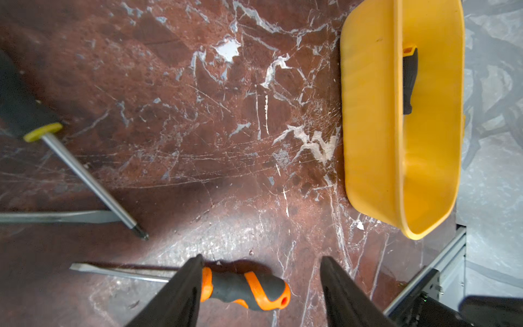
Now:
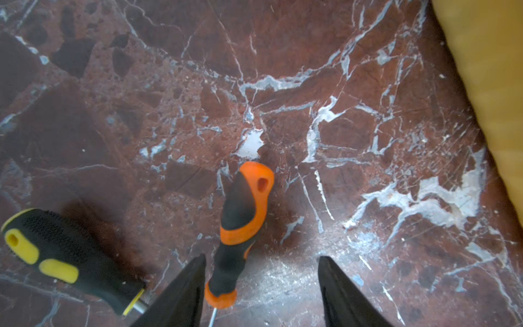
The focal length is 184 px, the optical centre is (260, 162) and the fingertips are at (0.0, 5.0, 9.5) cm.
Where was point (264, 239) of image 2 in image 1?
[217, 128]
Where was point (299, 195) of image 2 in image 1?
[252, 106]
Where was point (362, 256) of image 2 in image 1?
[278, 165]
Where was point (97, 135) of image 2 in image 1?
out of view
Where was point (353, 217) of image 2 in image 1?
[279, 137]
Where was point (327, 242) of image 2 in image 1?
[260, 148]
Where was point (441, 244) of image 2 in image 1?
[315, 171]
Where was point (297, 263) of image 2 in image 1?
[237, 156]
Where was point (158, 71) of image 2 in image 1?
out of view
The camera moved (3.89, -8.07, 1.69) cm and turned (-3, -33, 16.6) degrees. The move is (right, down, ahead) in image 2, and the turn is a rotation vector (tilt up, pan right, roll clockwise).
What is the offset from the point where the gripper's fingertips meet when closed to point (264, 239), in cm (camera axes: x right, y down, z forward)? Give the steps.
Match in image 1: (217, 128)
Lens distortion: small
Corrected for the turn = (217, 128) rotated by (3, 33, -16.6) degrees = (315, 115)
Parallax in y = 115 - 239 = -124 px
Pixels from centre = 115 - 162 = -47 px
Depth = (focal length * move down - pixels from centre * move ahead) / parallax = (184 * (-8.07) - (-47) * 1.69) / (-124) = (-1484.88 - (-79.43)) / (-124) = -1405.45 / (-124) = 11.3 cm
Right of the camera: about 0.3 cm
Down from the camera: about 4.5 cm
From the fingertips = (right, down, depth) - fingertips = (0.3, 4.5, 11.3) - (0.0, 5.0, 9.5) = (0.3, -0.5, 1.8) cm
Between the fingers? no
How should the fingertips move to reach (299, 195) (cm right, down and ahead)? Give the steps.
Match in image 1: (252, 106)
Lens distortion: small
Corrected for the turn = (252, 106) rotated by (3, 33, -16.6) degrees = (346, 76)
Parallax in y = 76 - 195 = -119 px
Pixels from centre = 76 - 162 = -86 px
Depth = (focal length * move down - pixels from centre * move ahead) / parallax = (184 * (-8.07) - (-86) * 1.69) / (-119) = (-1484.88 - (-145.34)) / (-119) = -1339.54 / (-119) = 11.3 cm
Right of the camera = (x - centre x) * depth / focal length = (299 - 260) * 11.3 / 184 = 2.4 cm
Down from the camera = (y - centre y) * depth / focal length = (195 - 162) * 11.3 / 184 = 2.0 cm
From the fingertips = (right, down, depth) - fingertips = (2.4, 2.0, 11.3) - (0.0, 5.0, 9.5) = (2.4, -3.0, 1.8) cm
Between the fingers? no
